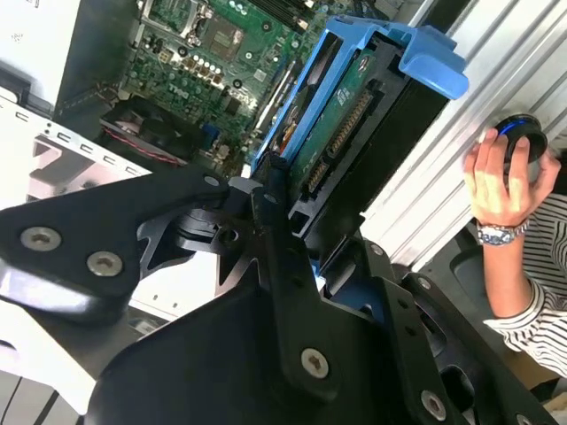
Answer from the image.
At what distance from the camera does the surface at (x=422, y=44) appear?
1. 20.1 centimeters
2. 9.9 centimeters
2
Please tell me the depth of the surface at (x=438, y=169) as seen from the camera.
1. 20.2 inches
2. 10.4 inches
1
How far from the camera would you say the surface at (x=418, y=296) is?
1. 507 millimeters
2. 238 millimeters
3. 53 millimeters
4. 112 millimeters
4
